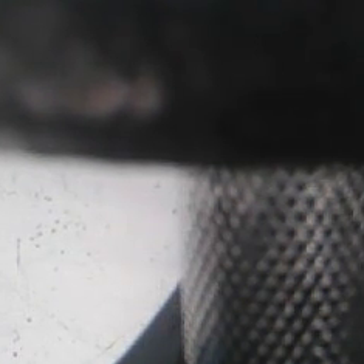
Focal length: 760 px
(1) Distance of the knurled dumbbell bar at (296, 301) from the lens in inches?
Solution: 3.3 in
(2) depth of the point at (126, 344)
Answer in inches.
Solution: 6.3 in
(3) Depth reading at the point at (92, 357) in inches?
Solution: 6.4 in
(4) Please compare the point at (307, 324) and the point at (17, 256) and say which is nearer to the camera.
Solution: the point at (307, 324)
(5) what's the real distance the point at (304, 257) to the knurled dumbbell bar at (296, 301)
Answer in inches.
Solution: 0.2 in
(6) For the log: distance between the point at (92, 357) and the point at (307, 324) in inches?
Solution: 3.4 in
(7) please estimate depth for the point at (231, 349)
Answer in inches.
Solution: 3.4 in
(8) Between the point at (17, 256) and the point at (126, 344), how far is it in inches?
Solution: 1.1 in
